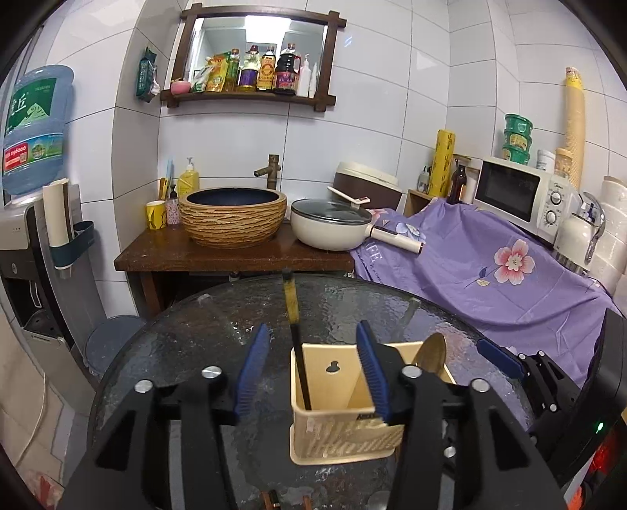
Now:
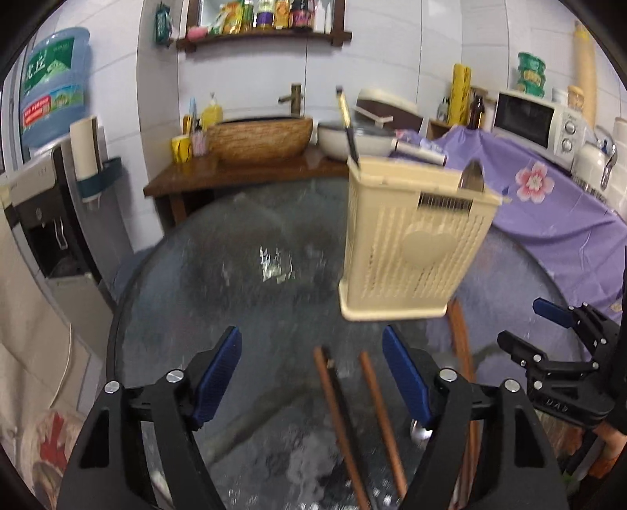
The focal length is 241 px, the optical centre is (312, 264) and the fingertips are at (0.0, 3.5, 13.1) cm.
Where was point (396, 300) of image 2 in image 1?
[342, 454]
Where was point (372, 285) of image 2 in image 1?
[318, 450]
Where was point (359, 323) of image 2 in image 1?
[307, 467]
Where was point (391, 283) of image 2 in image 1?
[335, 448]
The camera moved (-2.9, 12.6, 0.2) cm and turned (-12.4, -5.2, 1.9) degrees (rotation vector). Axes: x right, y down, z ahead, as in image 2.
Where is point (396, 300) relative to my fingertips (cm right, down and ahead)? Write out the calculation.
Same point in image 1: (342, 454)
Lens distortion: too large to triangulate
Depth ≈ 24.4 cm
Right of the camera ≈ 8.9 cm
Down from the camera ≈ 3.8 cm
From the fingertips = (right, down, depth) - fingertips = (8.9, 3.8, 24.4) - (0.0, 3.5, 13.1) = (8.9, 0.3, 11.3) cm
Between the fingers? no
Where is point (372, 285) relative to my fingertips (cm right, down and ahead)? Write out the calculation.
Same point in image 1: (318, 450)
Lens distortion: too large to triangulate
Depth ≈ 23.0 cm
Right of the camera ≈ 5.9 cm
Down from the camera ≈ 2.1 cm
From the fingertips = (right, down, depth) - fingertips = (5.9, 2.1, 23.0) - (0.0, 3.5, 13.1) = (5.9, -1.4, 9.9) cm
Between the fingers? no
